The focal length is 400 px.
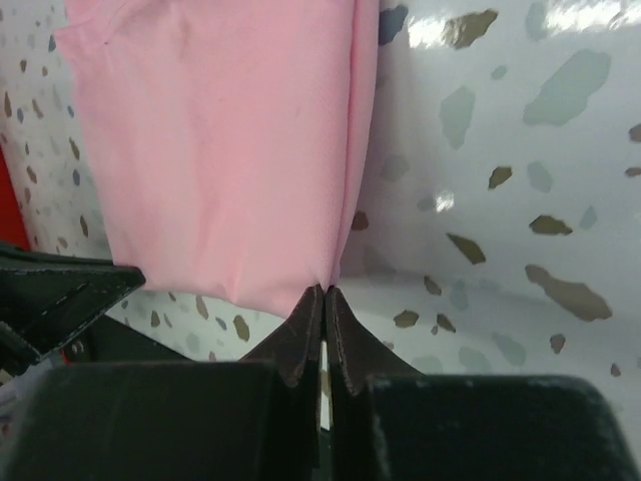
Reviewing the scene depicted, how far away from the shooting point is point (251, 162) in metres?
0.20

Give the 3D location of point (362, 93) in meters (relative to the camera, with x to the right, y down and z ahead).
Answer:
(0.013, -0.061, 0.157)

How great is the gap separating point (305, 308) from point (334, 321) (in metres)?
0.01

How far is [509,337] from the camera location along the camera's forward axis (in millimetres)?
161

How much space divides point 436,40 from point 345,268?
0.11 meters

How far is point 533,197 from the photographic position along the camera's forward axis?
0.14m

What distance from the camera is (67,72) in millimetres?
296

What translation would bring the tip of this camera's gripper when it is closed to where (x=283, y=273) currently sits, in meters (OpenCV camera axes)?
(-0.020, -0.005, 0.042)

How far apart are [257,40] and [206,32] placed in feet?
0.12

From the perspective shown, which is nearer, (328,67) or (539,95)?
(539,95)

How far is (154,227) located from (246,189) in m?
0.09

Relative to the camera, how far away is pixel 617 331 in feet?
0.45

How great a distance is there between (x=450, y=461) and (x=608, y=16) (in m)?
0.14

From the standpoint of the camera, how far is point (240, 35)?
187mm

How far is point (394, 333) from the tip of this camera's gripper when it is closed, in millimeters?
61

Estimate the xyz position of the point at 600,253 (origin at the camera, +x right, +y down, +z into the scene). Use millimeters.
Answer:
(94, 2, 134)

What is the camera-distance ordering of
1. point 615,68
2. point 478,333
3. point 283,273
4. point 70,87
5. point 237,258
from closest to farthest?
point 615,68, point 478,333, point 283,273, point 237,258, point 70,87

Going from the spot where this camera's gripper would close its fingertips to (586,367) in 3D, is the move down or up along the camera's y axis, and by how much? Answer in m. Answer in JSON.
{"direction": "down", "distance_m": 0.028}

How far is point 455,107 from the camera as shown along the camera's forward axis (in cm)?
14.7

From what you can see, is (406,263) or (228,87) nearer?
(406,263)

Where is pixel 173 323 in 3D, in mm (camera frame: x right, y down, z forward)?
(-124, 61, 315)

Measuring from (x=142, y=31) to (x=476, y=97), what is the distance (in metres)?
0.20

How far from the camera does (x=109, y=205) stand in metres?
0.28

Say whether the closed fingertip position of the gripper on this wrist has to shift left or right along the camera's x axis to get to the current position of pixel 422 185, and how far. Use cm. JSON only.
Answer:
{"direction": "right", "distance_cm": 4.0}

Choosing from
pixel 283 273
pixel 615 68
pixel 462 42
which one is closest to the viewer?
pixel 615 68

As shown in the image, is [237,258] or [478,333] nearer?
[478,333]

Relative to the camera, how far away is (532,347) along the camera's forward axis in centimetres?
15.7
